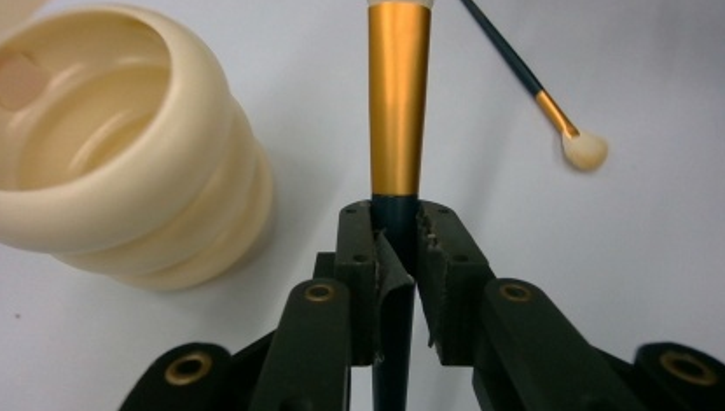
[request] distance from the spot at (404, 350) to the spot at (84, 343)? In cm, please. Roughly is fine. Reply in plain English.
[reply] The direct distance between the spot at (404, 350) and the spot at (84, 343) works out to 19 cm.
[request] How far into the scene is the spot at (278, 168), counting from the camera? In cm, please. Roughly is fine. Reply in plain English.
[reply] The distance from the camera to the spot at (278, 168) is 23 cm.
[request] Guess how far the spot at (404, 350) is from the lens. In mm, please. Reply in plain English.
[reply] The spot at (404, 350) lies at roughly 92 mm from the camera.
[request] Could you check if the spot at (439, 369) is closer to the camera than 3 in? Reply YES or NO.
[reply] NO.
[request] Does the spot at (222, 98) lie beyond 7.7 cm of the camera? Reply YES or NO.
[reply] YES.
